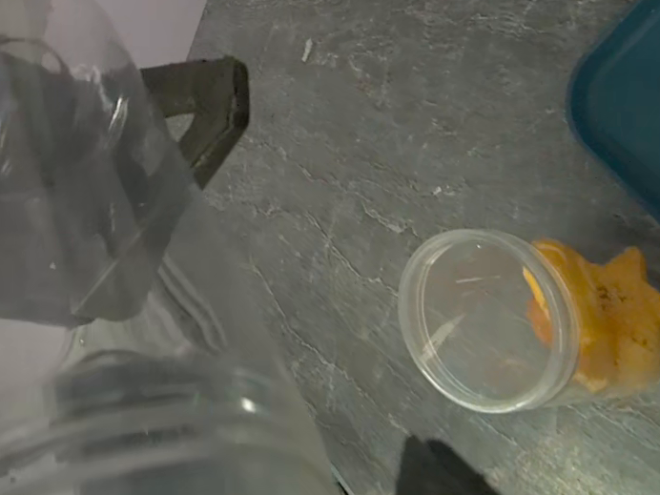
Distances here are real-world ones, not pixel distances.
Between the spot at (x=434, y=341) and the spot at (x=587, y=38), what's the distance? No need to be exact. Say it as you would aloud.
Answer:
One hundred eighty-nine millimetres
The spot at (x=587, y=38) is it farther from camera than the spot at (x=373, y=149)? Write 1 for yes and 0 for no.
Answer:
0
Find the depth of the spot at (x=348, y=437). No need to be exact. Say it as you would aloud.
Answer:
Four hundred ninety-two millimetres
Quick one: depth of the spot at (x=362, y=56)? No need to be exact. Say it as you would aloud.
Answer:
Four hundred eighty-five millimetres
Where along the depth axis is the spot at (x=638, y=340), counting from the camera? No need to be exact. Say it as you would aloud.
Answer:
Three hundred thirty-seven millimetres
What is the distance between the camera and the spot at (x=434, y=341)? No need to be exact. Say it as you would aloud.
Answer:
Three hundred one millimetres
